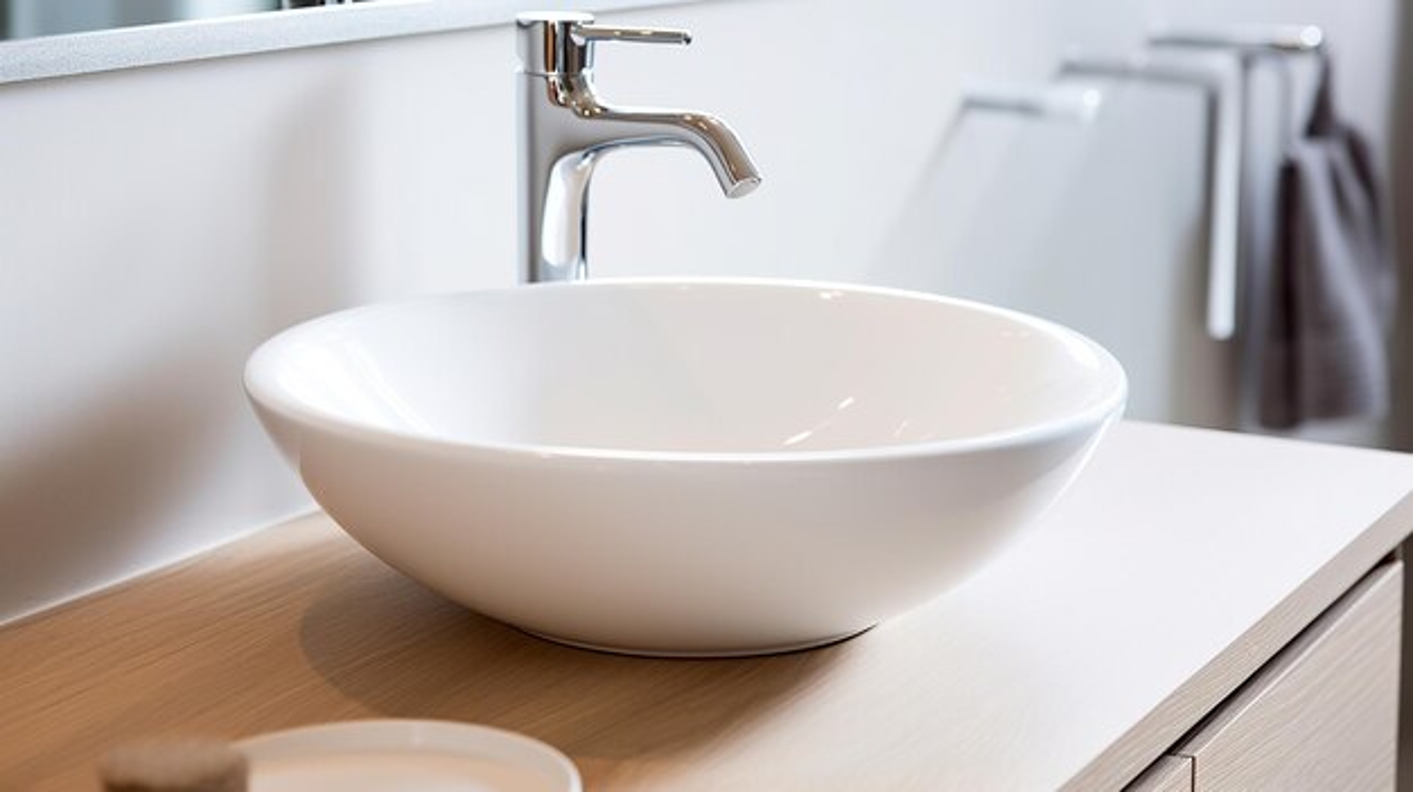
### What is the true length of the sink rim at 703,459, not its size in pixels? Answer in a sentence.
I'd guess 0.45 m.

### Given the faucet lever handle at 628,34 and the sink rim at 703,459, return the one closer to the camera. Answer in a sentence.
That would be the sink rim.

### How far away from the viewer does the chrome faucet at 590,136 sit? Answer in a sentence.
I'd say 1.96 m.

